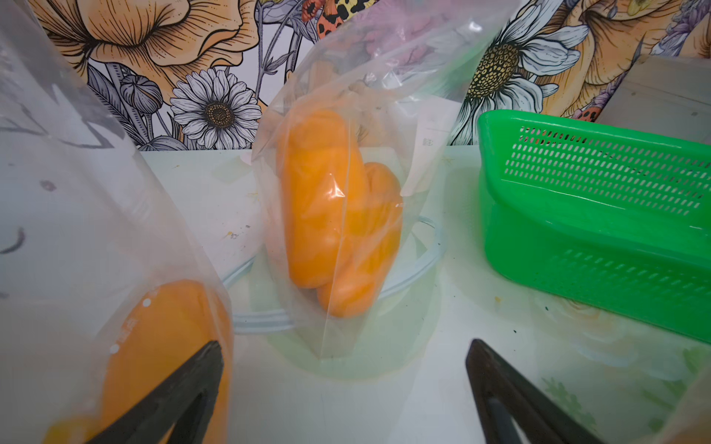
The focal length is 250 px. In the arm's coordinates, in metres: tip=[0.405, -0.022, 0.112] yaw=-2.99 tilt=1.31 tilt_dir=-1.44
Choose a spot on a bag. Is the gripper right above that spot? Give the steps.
Bag: at (329, 148)
Spot straight below the gripper: (336, 425)
Gap right in the picture ~ -0.013 m
Gap up in the picture ~ 0.111 m
Picture right, in the arm's axes = (cos(yaw), sin(yaw)) = (cos(-2.99), sin(-2.99)) = (-0.989, -0.151)
Picture up, in the arm's axes = (-sin(yaw), cos(yaw)) = (0.151, -0.989)
Move = gap right * picture right + gap up * picture up = -0.013 * (-0.989, -0.151) + 0.111 * (0.151, -0.989) = (0.030, -0.108) m
Goal = tip + move = (0.405, -0.022) + (0.030, -0.108) = (0.435, -0.130) m
Distance to move = sqrt(0.030**2 + (-0.108)**2) = 0.112 m
Lined up (within 0.02 m)? 0.112 >= 0.02, so no
